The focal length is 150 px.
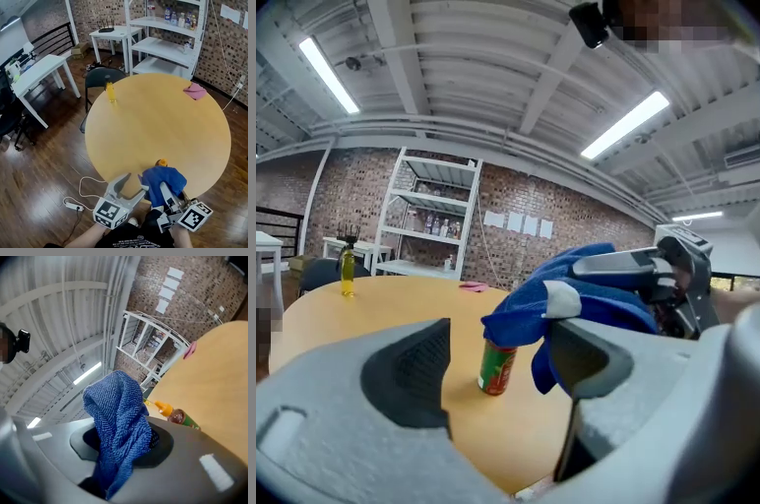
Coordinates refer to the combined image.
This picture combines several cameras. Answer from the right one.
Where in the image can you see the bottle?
(499, 366)

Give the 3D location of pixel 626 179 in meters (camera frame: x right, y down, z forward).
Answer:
(2.591, -1.551, 2.543)

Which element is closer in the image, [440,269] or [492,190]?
[440,269]

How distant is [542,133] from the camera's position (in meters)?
1.995

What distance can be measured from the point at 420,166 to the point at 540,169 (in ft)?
6.290

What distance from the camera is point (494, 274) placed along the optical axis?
2.212 meters

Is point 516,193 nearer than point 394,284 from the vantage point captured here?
No

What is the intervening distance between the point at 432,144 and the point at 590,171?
2749 millimetres

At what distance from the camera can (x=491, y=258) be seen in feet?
7.316

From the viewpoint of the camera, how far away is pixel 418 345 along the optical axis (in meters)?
0.065

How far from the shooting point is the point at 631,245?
3.070 m

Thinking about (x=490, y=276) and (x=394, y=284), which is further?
(x=490, y=276)

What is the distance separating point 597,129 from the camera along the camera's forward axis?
1620mm

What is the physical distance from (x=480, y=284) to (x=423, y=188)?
1907 millimetres

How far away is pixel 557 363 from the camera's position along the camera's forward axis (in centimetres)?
7.9

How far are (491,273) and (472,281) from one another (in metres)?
0.321

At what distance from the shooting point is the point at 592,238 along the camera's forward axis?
269.9 centimetres

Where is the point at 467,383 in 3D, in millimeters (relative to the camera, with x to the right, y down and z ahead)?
(-69, 238, 212)
